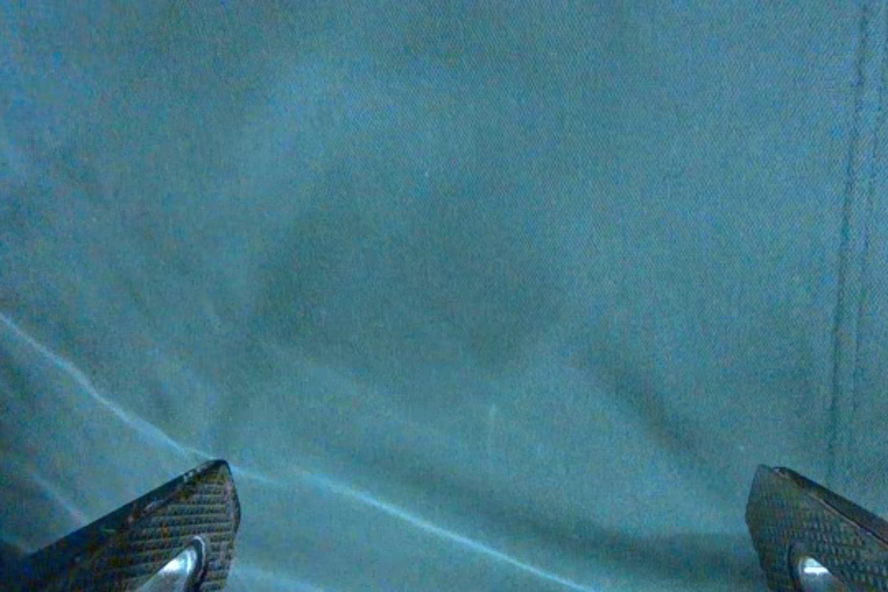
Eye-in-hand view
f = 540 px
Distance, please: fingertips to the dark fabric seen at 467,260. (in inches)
Approx. 3.6 inches.
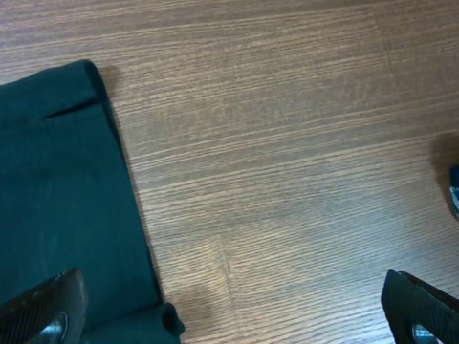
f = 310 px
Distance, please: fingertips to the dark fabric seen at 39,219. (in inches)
Approx. 7.7 inches.
